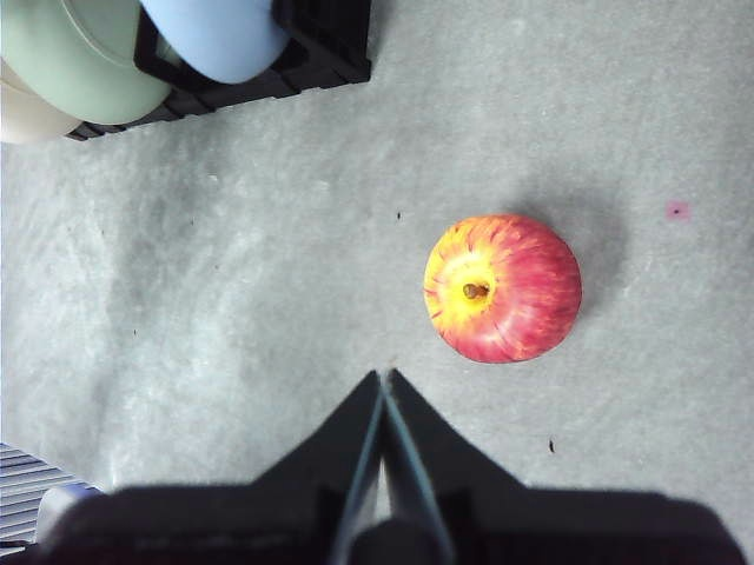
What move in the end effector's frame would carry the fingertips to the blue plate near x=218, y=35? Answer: Move the gripper 9.0 cm left, 9.2 cm up and 20.2 cm forward.
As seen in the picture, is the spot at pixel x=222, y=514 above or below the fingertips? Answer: The spot at pixel x=222, y=514 appears below the fingertips in the picture.
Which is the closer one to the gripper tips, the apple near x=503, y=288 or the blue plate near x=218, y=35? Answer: The nearer one: the apple.
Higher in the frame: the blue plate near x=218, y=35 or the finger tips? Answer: In the frame, the blue plate near x=218, y=35 appears higher than the finger tips.
